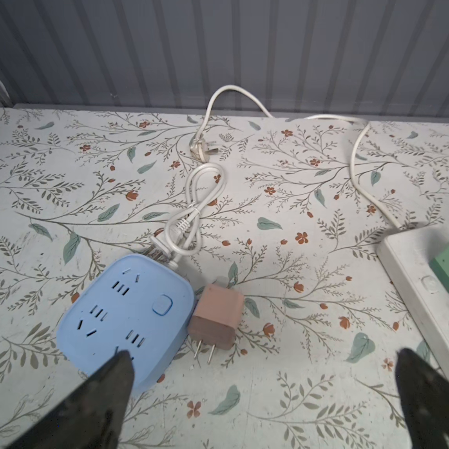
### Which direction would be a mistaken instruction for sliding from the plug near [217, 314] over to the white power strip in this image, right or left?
left

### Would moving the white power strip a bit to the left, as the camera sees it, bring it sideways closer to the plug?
yes

